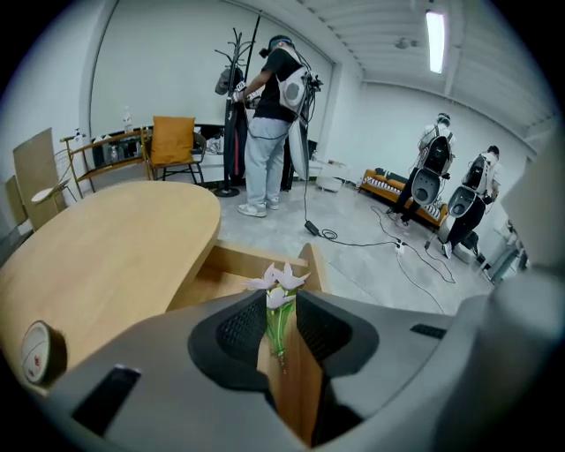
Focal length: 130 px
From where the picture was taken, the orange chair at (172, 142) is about 82.9cm away.
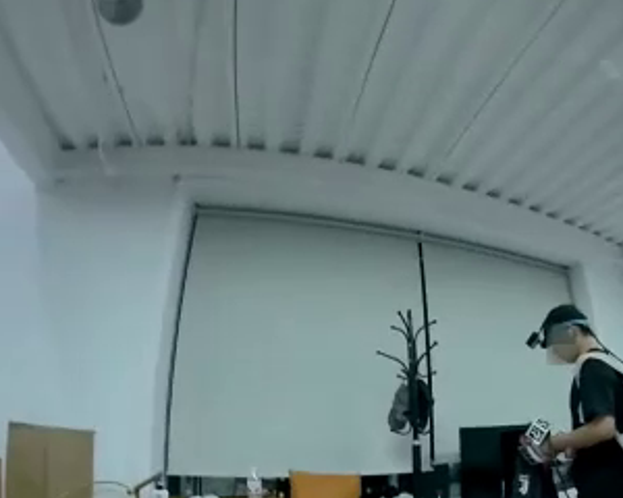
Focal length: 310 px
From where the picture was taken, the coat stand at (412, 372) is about 155.3cm away.
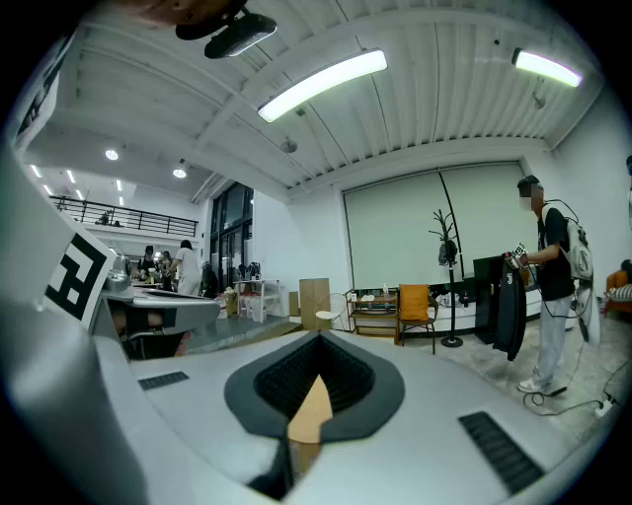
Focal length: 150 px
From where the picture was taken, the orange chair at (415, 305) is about 167.0cm away.
